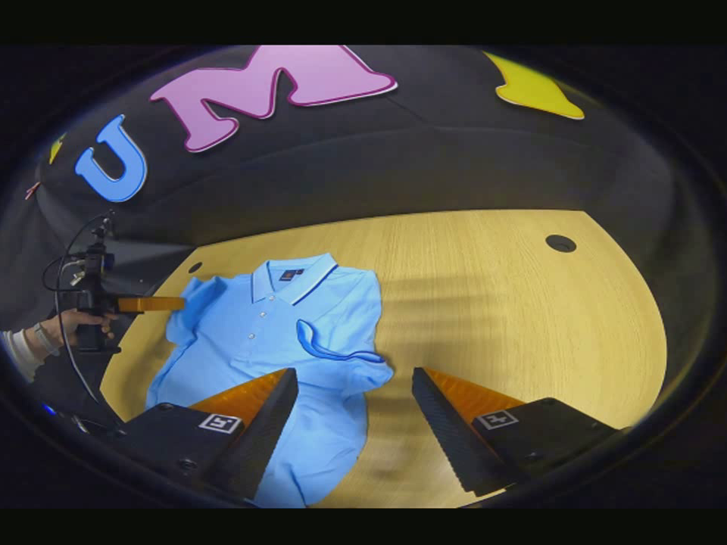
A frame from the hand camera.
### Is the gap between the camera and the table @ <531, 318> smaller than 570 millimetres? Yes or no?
Yes.

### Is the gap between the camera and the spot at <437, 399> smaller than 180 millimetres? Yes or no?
Yes.

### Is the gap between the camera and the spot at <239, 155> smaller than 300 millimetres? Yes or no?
No.

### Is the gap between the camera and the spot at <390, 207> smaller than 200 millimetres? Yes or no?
No.

